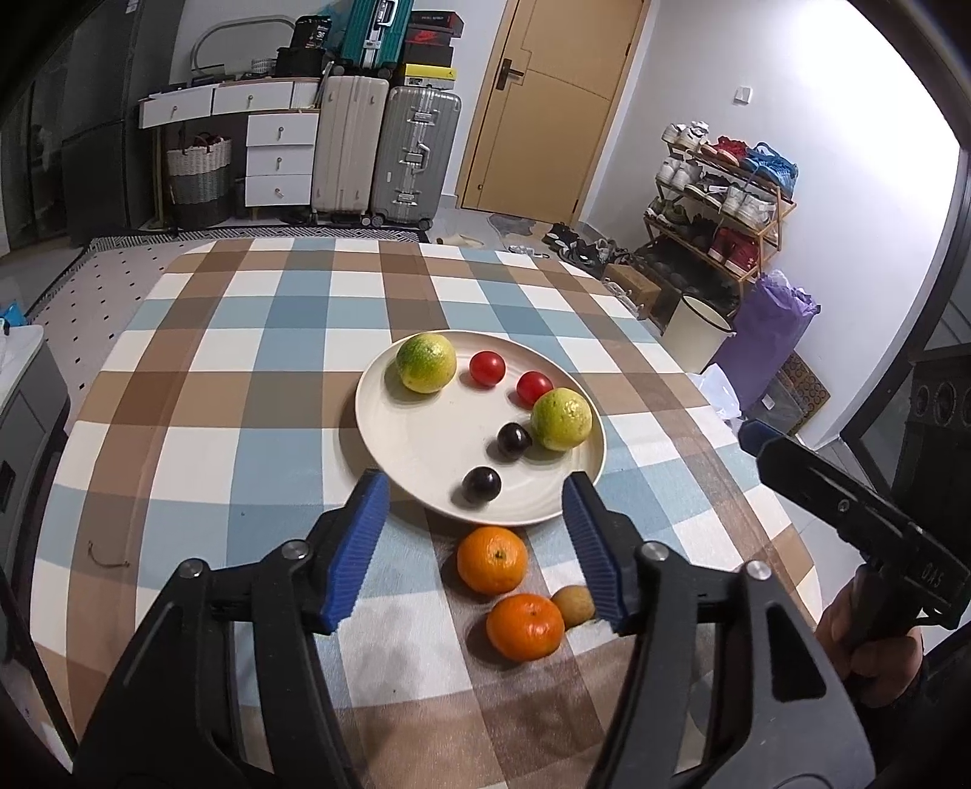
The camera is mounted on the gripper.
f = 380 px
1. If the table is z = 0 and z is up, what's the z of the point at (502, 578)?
Approximately 2.9 centimetres
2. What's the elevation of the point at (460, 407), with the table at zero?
Approximately 0.0 centimetres
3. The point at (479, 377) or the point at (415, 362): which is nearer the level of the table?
The point at (479, 377)
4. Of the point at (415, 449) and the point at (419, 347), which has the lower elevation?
The point at (415, 449)
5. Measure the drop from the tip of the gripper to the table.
Approximately 11.1 centimetres
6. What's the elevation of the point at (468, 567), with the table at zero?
Approximately 2.5 centimetres
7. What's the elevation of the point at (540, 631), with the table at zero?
Approximately 3.5 centimetres
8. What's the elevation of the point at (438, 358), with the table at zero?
Approximately 4.5 centimetres
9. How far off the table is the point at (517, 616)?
Approximately 3.3 centimetres
